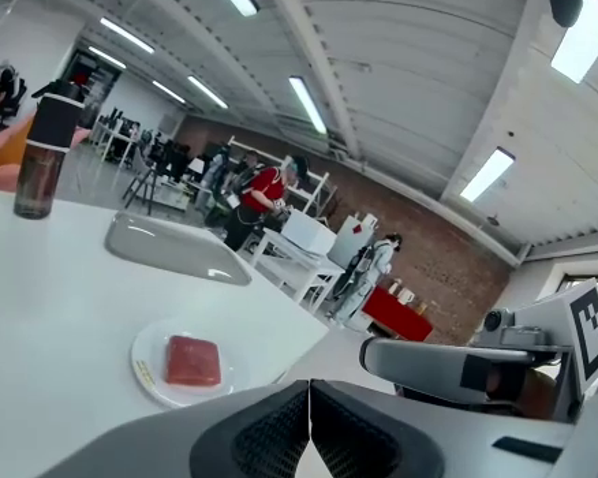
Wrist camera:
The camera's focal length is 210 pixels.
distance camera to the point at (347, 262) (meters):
3.46
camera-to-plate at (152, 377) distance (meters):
0.16
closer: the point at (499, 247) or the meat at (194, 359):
meat at (194, 359)
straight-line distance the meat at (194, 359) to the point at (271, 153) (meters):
5.39
